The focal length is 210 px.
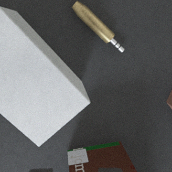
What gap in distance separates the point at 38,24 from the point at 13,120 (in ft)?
0.240

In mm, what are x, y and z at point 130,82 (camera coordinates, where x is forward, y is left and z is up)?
(174, -37, 3)

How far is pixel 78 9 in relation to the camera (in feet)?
0.475

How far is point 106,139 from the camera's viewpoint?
0.187 metres

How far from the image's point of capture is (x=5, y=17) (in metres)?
0.103

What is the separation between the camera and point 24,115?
120mm

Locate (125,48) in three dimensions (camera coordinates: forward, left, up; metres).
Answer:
(0.166, -0.031, 0.030)

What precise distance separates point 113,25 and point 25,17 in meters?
0.066

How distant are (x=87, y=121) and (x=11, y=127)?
0.064 meters

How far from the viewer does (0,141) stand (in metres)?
0.174

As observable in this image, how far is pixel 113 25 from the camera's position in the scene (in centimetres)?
15.9

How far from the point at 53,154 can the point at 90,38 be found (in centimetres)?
10.6

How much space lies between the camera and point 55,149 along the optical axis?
0.183m

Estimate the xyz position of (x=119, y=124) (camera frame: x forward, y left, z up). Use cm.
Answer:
(18.5, -2.9, -3.4)

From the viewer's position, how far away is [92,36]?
0.159 metres

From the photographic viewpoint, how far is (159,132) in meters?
0.193
